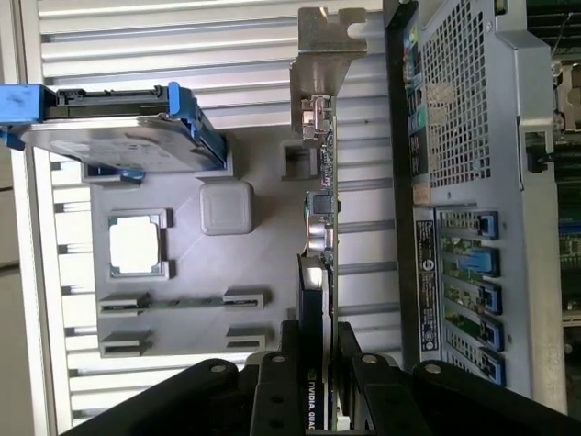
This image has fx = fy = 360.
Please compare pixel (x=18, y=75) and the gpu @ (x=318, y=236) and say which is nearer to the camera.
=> The gpu @ (x=318, y=236)
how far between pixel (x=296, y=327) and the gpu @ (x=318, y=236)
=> ~3.9 cm
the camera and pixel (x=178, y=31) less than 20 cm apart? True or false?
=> False
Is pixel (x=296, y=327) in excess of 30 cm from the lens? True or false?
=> False
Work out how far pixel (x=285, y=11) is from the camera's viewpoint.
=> ~34.0 cm
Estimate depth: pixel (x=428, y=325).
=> ~32.3 cm
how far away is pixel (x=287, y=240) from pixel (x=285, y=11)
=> ~21.5 cm
